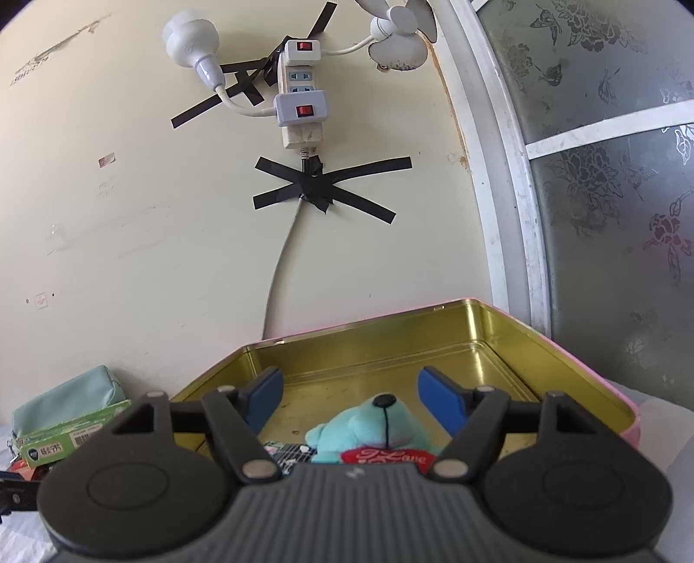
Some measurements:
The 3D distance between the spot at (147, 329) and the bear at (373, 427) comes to 39.1 cm.
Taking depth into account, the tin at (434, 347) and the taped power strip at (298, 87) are 38.6 cm apart.
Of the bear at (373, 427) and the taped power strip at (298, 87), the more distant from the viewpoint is the taped power strip.
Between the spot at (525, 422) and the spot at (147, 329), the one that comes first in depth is the spot at (525, 422).
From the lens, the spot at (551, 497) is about 4.2 cm away.
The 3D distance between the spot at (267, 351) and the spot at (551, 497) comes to 39.3 cm.
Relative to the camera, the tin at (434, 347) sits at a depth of 39.3 cm.
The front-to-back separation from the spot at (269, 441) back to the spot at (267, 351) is 13.1 cm.
